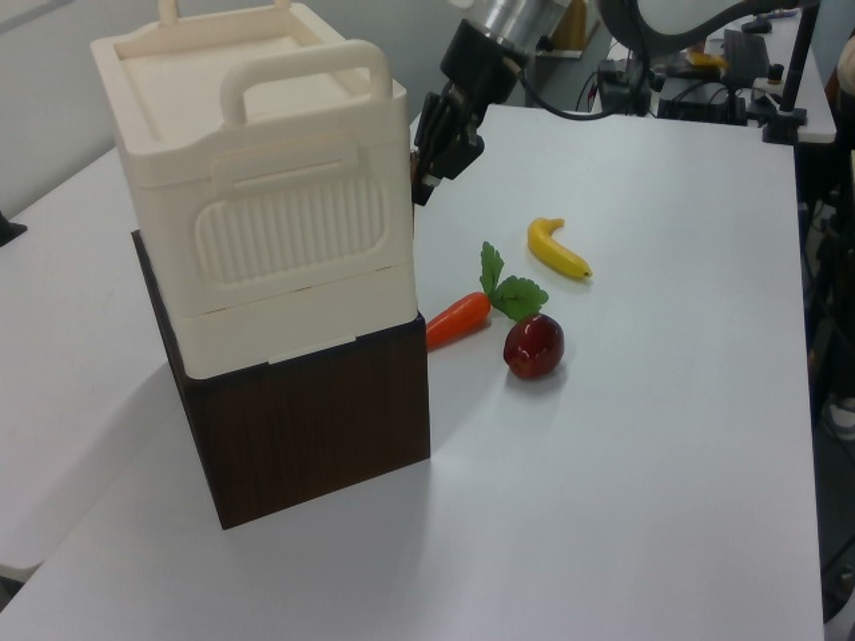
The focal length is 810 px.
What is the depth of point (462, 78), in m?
0.758
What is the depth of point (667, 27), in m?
0.650
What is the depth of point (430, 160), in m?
0.807
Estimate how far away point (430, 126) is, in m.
0.818
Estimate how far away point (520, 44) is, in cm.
75.1
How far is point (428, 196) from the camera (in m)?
0.830
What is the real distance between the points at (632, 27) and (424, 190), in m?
0.258
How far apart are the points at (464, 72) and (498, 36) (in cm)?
4.4
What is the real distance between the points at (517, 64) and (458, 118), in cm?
7.3
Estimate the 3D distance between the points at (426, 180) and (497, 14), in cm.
17.4
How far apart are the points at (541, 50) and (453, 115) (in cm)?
10.1
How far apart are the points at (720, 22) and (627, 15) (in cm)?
7.8
